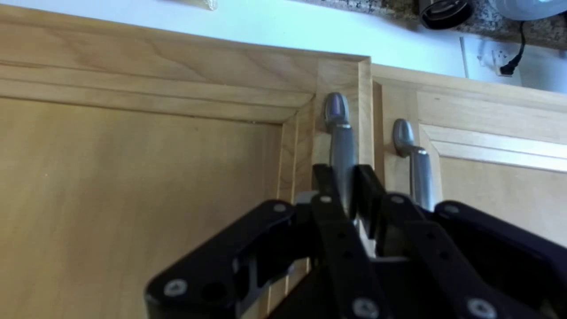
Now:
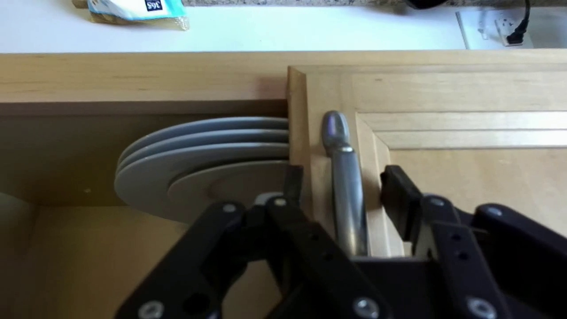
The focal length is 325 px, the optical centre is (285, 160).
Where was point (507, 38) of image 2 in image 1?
[501, 68]
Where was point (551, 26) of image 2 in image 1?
[537, 64]
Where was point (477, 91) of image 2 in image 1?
[508, 119]
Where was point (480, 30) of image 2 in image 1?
[479, 57]
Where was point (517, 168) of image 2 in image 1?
[529, 183]
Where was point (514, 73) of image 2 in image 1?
[536, 110]
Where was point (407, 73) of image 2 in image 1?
[458, 97]
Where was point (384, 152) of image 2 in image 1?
[435, 158]
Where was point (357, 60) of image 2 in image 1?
[417, 78]
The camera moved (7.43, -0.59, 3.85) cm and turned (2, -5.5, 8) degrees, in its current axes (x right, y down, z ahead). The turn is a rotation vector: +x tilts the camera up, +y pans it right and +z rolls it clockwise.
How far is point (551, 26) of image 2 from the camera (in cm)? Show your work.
Same point in image 1: (537, 64)
Lens distortion: small
Corrected for the turn = (537, 64) rotated by (-2, 5.5, -8) degrees = (571, 30)
Parallax in x = 571 - 551 = 20 px
Pixels from centre = 571 - 285 = 286 px
Depth = (focal length * move right - pixels from centre * move ahead) / parallax = (325 * 7.43 - 286 * 3.85) / 20 = (2414.75 - 1101.1) / 20 = 1313.65 / 20 = 65.7 cm
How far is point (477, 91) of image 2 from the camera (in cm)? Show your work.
Same point in image 1: (508, 119)
Lens distortion: small
Corrected for the turn = (508, 119) rotated by (-2, 5.5, -8) degrees = (548, 93)
Parallax in x = 548 - 477 = 71 px
Pixels from centre = 548 - 285 = 263 px
Depth = (focal length * move right - pixels from centre * move ahead) / parallax = (325 * 7.43 - 263 * 3.85) / 71 = (2414.75 - 1012.55) / 71 = 1402.2 / 71 = 19.7 cm
